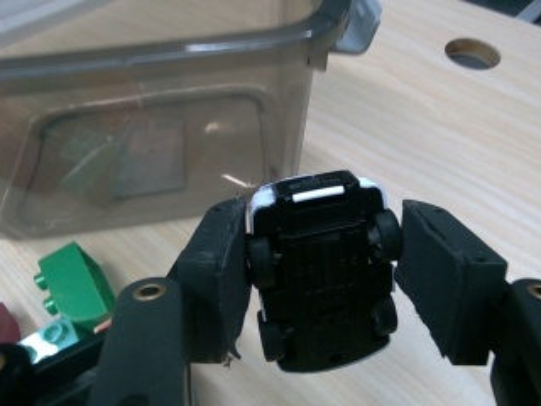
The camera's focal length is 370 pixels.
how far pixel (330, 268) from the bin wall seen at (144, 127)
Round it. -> about 11 centimetres
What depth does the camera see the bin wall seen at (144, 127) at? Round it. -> about 16 centimetres
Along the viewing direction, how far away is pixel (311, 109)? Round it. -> about 29 centimetres
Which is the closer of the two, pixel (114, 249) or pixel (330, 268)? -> pixel (330, 268)
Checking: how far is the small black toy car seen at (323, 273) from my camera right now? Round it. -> about 9 centimetres
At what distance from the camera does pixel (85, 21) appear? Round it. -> about 38 centimetres
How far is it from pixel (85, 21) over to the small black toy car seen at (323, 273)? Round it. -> about 41 centimetres
